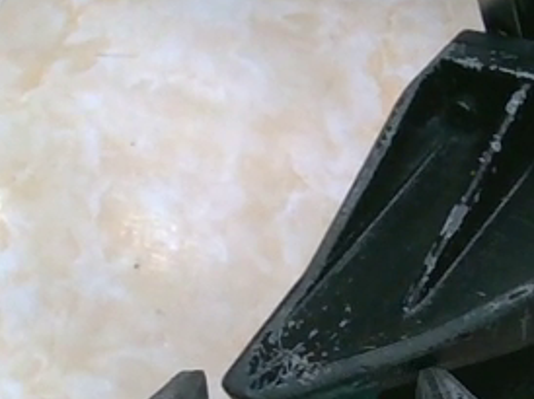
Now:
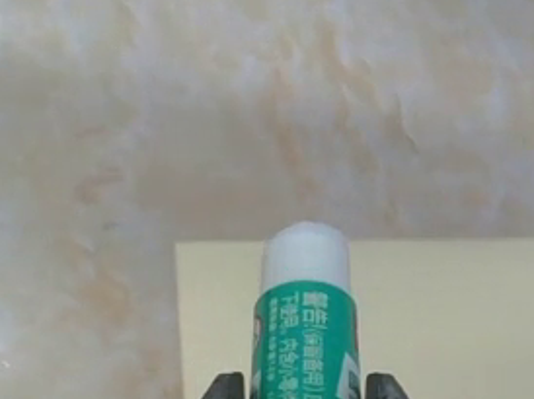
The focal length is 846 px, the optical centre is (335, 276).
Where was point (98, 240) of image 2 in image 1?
out of view
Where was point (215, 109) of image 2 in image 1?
hidden
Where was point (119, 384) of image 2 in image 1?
out of view
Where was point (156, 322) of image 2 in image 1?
out of view
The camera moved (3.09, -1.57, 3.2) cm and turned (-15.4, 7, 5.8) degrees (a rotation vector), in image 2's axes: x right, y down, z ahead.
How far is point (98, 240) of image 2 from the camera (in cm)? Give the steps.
Same point in image 1: out of view, so can't triangulate
Depth: about 32.7 cm
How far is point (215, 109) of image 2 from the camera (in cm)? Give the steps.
Same point in image 1: hidden, so can't triangulate
Depth: about 35.5 cm
